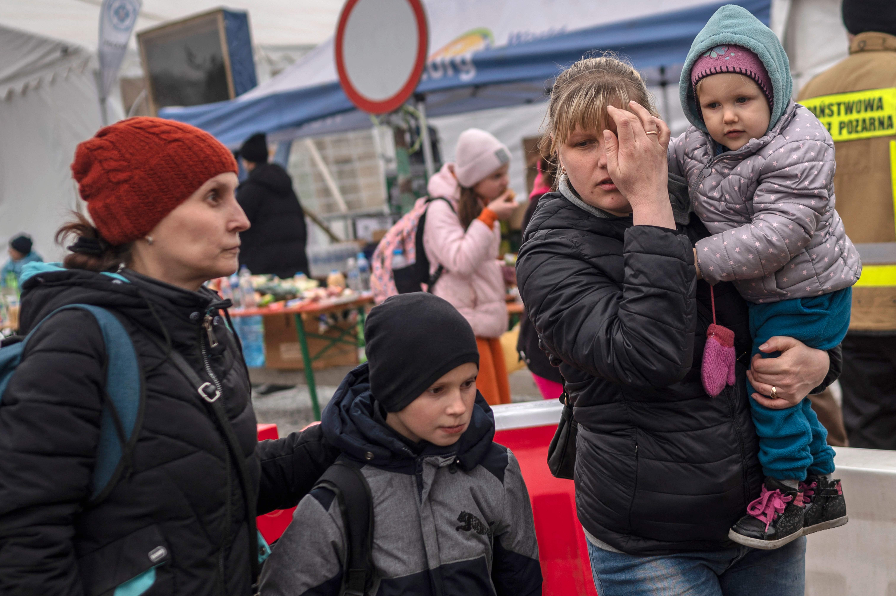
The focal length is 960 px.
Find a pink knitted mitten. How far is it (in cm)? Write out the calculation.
Location: (718, 359)
Edge pixels: (714, 396), (720, 325)
Apparent size = sqrt((720 - 714)^2 + (396 - 325)^2) = 71 px
Actual size: about 11.9 cm
Distance = focal length * actual size / apparent size = 960 * 11.9 / 71 = 160.9 cm
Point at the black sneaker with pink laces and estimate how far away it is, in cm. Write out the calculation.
Location: (771, 518)
Edge pixels: (743, 544), (799, 491)
Apparent size = sqrt((799 - 743)^2 + (544 - 491)^2) = 77 px
Actual size: about 13.2 cm
Distance = focal length * actual size / apparent size = 960 * 13.2 / 77 = 164.6 cm
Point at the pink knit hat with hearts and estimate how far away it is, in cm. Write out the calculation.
Location: (733, 65)
Edge pixels: (697, 59), (771, 79)
Apparent size = sqrt((771 - 697)^2 + (79 - 59)^2) = 77 px
Actual size: about 13.5 cm
Distance = focal length * actual size / apparent size = 960 * 13.5 / 77 = 168.3 cm
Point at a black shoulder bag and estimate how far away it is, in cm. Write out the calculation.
Location: (564, 442)
Edge pixels: (561, 477), (565, 383)
Apparent size = sqrt((565 - 561)^2 + (477 - 383)^2) = 94 px
Actual size: about 18.8 cm
Distance = focal length * actual size / apparent size = 960 * 18.8 / 94 = 192.0 cm
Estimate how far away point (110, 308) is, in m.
1.562
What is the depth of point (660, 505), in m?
1.617
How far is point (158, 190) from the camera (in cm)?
163.7
